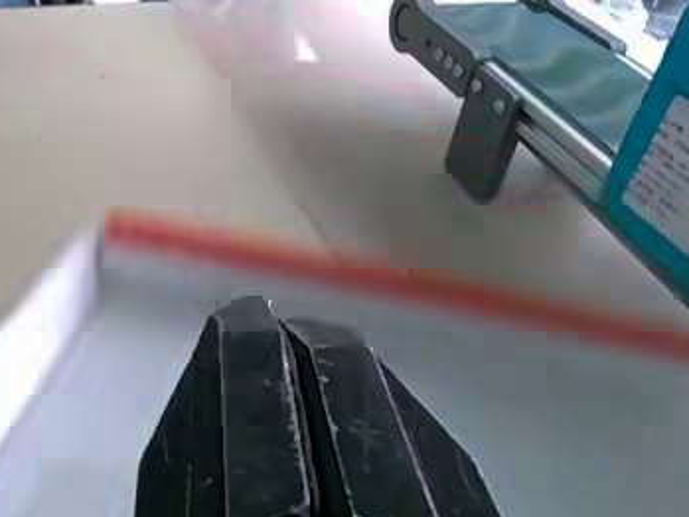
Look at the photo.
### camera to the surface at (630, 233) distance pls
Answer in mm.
Around 319mm.

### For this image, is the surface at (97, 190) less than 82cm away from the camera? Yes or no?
yes

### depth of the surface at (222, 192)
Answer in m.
Looks like 0.415m.

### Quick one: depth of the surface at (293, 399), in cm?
About 7.3cm from the camera.

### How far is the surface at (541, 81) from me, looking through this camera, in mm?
It's about 401mm away.

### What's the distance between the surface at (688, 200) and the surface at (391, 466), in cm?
That's roughly 26.0cm.

